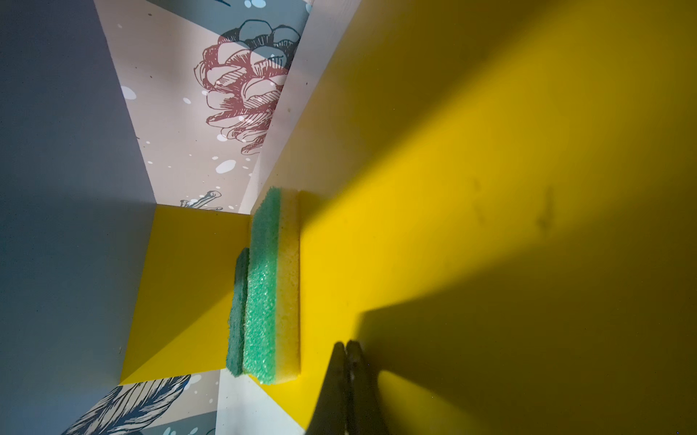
The spot at pixel x=388, y=141 — depth in inches?
4 inches
Relative to the camera, is the spot at pixel x=338, y=261 farther off than the spot at pixel x=97, y=394? Reply YES or NO.
NO
I want to know how far the spot at pixel x=323, y=281 is from the camera. Use inches.
5 inches
If I'm looking through this camera, how far away is the spot at pixel x=58, y=310 in inches?
5 inches
